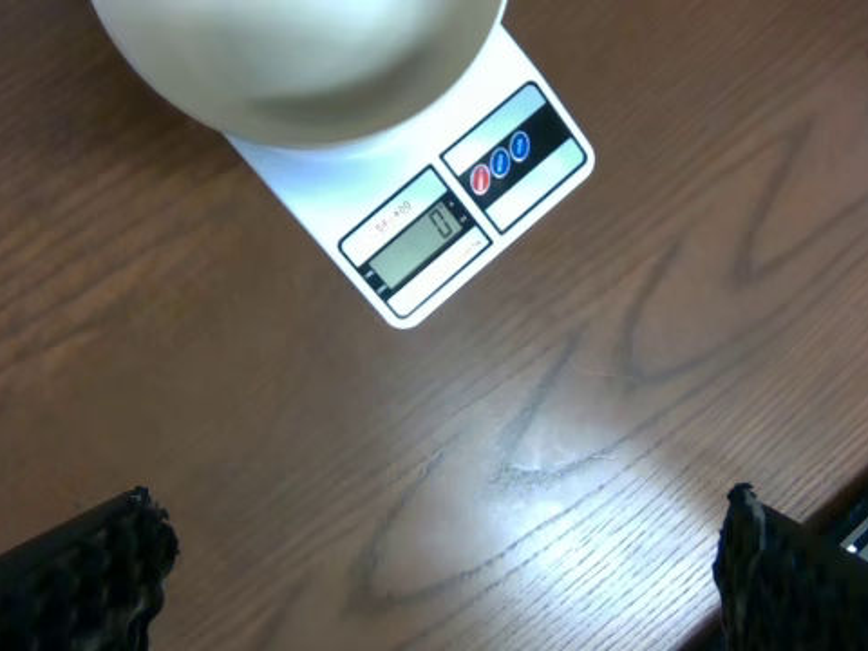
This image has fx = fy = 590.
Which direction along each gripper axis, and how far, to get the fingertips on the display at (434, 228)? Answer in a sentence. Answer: The gripper should go 0.009 meters to the left, 0.022 meters down and 0.241 meters forward.
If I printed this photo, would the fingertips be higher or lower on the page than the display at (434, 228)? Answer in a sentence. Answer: The fingertips are lower in the photo.
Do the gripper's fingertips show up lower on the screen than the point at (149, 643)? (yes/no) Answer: No.
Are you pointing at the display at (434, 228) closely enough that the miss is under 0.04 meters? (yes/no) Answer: Yes
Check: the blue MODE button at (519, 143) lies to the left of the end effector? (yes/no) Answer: No
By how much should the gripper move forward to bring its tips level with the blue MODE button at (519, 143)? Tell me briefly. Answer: About 0.264 meters along the axis.
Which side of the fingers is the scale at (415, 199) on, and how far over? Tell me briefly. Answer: About 0.019 meters to the left.
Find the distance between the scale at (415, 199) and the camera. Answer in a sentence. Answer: I'd say 0.317 meters.
